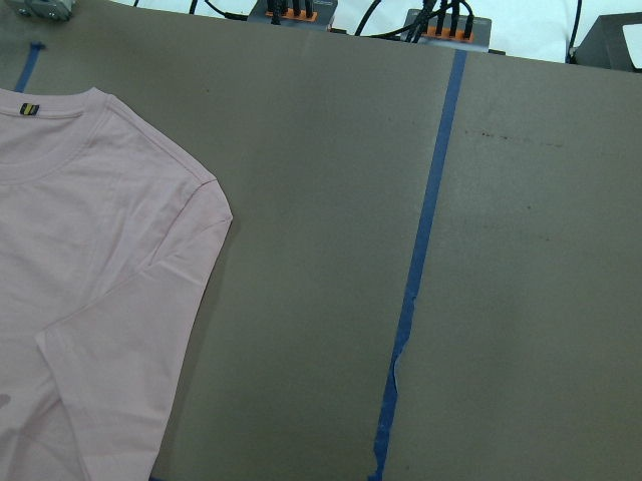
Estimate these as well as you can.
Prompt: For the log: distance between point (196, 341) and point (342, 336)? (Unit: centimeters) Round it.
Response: 12 cm or so.

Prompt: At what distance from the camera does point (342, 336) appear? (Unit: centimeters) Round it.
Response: It's about 36 cm away.

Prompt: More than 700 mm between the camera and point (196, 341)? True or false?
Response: false

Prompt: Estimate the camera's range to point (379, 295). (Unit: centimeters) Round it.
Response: I'd say 36 cm.

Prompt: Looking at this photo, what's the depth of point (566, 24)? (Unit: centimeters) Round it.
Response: Roughly 52 cm.

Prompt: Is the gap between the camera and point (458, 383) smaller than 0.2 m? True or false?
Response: false

